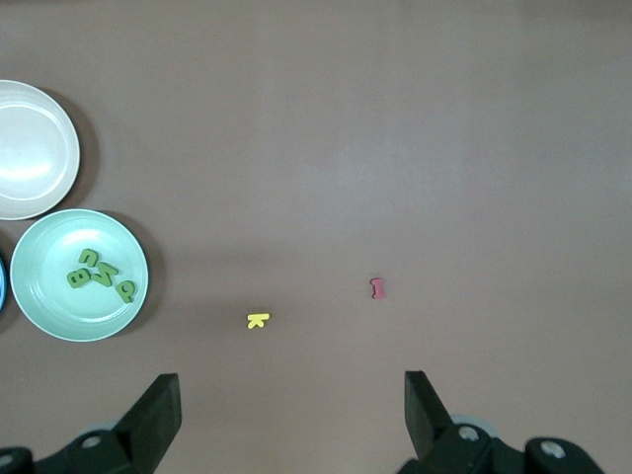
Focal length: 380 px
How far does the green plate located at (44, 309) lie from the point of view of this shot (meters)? 0.57 meters
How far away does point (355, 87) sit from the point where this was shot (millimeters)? 585 millimeters
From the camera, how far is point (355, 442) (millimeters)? 628 millimeters
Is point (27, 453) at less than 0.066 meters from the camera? no
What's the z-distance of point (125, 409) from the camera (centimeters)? 61 centimeters
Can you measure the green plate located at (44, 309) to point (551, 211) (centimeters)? 81 centimeters
